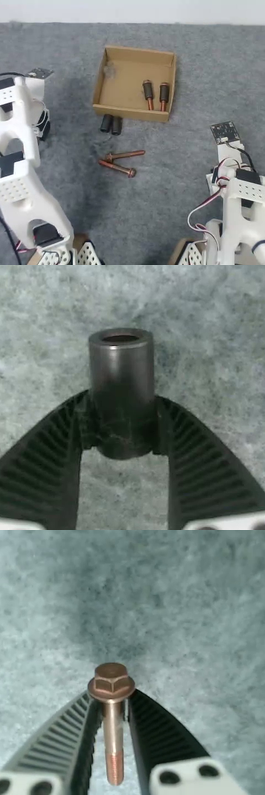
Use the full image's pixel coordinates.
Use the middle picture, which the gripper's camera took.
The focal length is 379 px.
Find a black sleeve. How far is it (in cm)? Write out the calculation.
Pixel: (121, 384)
Edges: (119, 328), (125, 458)
Size in the image = √((125 - 119)² + (458 - 328)²) = 130 px
Actual size ≈ 3.8 cm
Distance from the camera = focal length · actual size / size in the image = 379 · 3.8 / 130 = 11.1 cm
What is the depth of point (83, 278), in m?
0.12
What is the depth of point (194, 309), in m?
0.12
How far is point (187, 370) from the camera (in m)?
0.13
